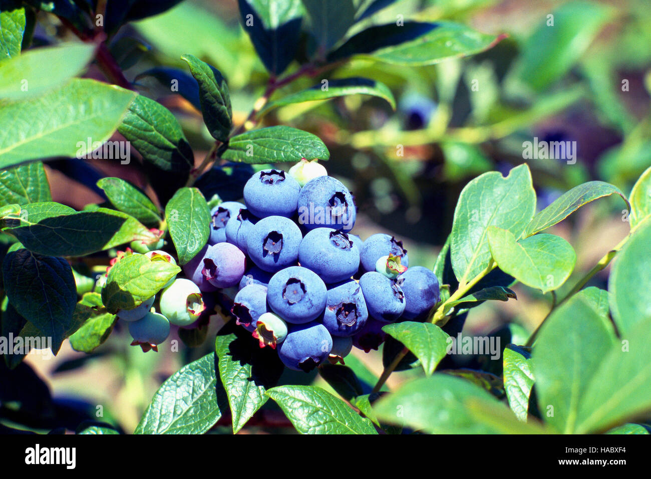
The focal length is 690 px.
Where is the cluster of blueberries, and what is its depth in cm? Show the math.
Position in the image: (298, 272)
Edge pixels: (147, 253), (436, 282)
Size in pixels = √((436 - 147)² + (282 - 253)²) = 290 px
Real size ≈ 7.4 cm
Depth = focal length × real size / size in pixels = 690 × 7.4 / 290 = 17.6 cm
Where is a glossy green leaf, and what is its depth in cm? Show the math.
Position in the image: (568, 362)
Edge pixels: (554, 427), (583, 299)
Size in pixels = √((583 - 554)² + (427 - 299)²) = 131 px
Real size ≈ 2.6 cm
Depth = focal length × real size / size in pixels = 690 × 2.6 / 131 = 13.7 cm
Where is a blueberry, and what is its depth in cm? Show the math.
Position in the image: (329, 254)
Edge pixels: (301, 241), (357, 268)
Size in pixels = √((357 - 301)² + (268 - 241)²) = 62 px
Real size ≈ 1.6 cm
Depth = focal length × real size / size in pixels = 690 × 1.6 / 62 = 17.8 cm
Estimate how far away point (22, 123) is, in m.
0.141
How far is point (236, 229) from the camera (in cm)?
18.2
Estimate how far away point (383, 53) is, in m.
0.231
